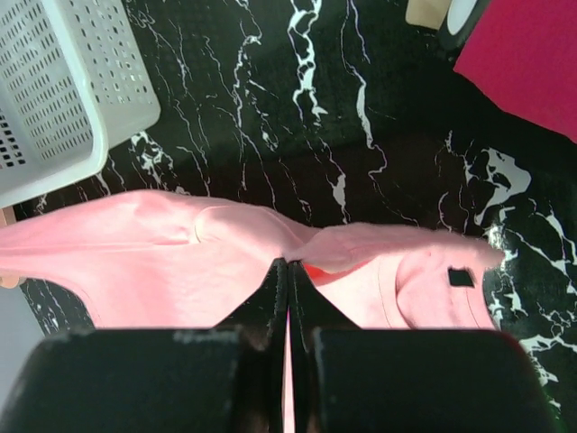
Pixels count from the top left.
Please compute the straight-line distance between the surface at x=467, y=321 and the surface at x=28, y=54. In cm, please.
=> roughly 56.7 cm
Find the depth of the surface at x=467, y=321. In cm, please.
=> The surface at x=467, y=321 sits about 28.2 cm away.
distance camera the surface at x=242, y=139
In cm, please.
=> 33.5 cm.
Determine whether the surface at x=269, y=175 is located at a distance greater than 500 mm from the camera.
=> No.
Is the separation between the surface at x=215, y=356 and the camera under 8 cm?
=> Yes.
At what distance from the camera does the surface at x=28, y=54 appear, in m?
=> Its depth is about 0.431 m.
